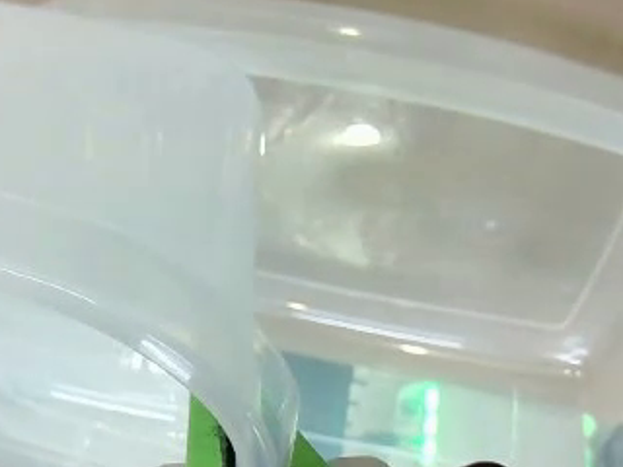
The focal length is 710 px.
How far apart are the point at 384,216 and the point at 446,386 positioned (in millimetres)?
107

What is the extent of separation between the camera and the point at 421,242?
32.9 cm

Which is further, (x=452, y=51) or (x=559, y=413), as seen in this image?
(x=559, y=413)

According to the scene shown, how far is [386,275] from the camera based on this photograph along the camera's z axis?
343mm

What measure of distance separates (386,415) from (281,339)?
0.228 ft

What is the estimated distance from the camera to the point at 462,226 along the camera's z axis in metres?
0.321

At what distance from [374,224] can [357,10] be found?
0.337 ft

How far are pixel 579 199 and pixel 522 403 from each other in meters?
0.121

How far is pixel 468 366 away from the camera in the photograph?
0.372 meters

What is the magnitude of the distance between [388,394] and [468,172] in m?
0.131

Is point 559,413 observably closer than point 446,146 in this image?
No

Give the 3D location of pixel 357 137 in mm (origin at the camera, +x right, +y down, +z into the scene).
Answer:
(20, -41, 299)

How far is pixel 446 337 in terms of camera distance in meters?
0.363

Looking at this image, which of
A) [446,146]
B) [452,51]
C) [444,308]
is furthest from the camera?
[444,308]

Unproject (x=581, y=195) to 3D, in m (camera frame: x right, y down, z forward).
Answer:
(0.122, -0.018, 0.304)

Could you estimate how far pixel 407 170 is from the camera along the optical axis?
0.306m

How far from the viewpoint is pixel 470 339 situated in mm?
363

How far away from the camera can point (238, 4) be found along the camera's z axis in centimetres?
25.4

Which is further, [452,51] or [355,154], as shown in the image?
[355,154]

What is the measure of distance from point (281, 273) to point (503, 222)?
0.363 feet

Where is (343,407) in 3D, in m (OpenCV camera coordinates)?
(0.018, 0.091, 0.365)

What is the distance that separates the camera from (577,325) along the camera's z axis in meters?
0.351

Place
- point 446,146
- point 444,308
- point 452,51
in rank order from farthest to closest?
point 444,308 > point 446,146 > point 452,51
